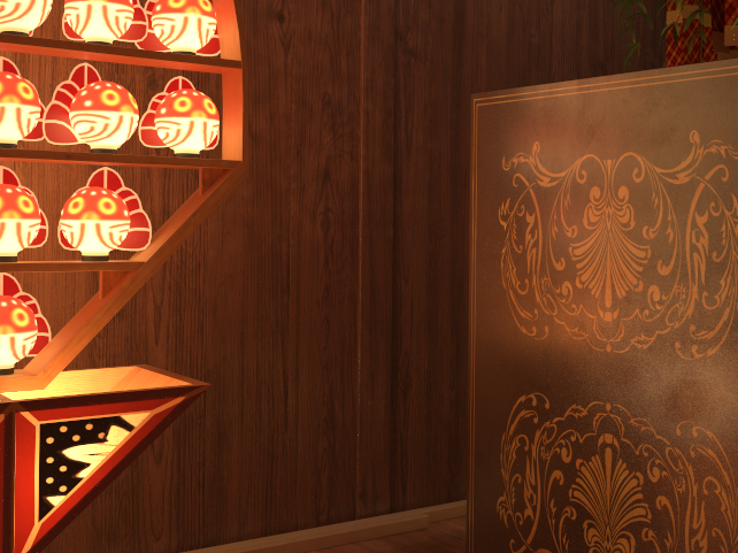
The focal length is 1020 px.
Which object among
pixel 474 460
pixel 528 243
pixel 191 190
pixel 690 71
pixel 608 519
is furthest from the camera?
pixel 191 190

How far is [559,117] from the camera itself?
2.09 m

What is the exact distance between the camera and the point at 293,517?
10.1ft

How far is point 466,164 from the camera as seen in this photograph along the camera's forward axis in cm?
340

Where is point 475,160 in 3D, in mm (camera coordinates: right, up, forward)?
(242, 264, 2290)

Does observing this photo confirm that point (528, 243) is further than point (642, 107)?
Yes

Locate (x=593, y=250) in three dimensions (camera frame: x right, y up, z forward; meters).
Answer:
(0.45, 0.05, 2.03)

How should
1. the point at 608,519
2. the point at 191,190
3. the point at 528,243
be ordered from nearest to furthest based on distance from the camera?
the point at 608,519, the point at 528,243, the point at 191,190

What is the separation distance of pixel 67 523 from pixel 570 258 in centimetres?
110

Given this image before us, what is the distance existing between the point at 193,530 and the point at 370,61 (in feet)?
4.88

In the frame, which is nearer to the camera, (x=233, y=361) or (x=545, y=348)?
(x=545, y=348)

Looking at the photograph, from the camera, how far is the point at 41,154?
2.00m

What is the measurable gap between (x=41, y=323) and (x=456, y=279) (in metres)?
1.61

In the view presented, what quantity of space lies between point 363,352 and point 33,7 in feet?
5.15

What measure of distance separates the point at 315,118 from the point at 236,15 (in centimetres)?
87

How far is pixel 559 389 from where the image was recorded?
6.93 feet

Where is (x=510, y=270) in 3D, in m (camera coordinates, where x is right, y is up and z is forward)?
(0.31, 0.01, 2.21)

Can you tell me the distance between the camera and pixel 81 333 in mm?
2059

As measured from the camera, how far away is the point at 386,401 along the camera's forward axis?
10.6ft

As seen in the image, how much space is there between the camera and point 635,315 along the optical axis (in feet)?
6.42

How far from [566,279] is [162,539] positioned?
4.69 ft

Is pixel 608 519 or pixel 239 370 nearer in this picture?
pixel 608 519

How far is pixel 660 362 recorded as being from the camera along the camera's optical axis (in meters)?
1.92
